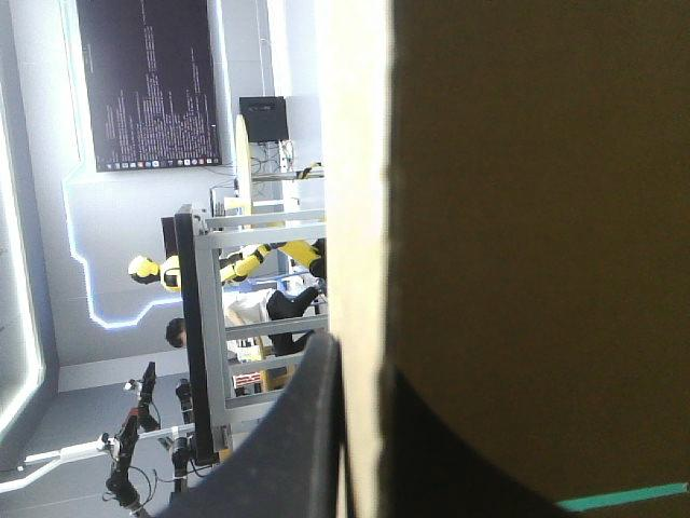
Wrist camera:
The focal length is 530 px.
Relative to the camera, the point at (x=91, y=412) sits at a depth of 477.9 centimeters.
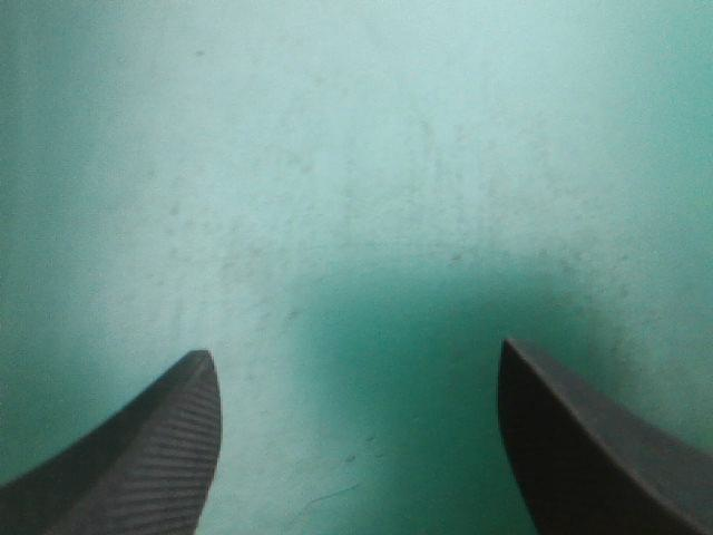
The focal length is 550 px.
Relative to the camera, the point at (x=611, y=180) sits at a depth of 40.6 centimeters.
